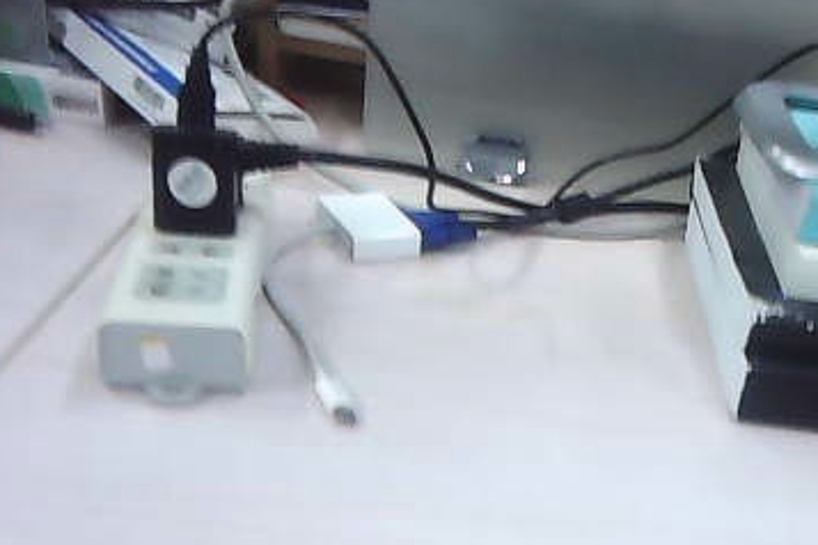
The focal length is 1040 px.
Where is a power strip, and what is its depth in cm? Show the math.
Position in the image: (175, 340)
Edges: (111, 294), (256, 312)
Apparent span = sqrt((256 - 111)^2 + (312 - 294)^2) = 146 px
Physical span: about 5.7 cm
Depth = focal length * physical span / apparent span = 1040 * 5.7 / 146 = 40.6 cm
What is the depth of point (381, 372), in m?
0.468
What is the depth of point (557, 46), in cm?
66.8
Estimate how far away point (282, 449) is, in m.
0.407
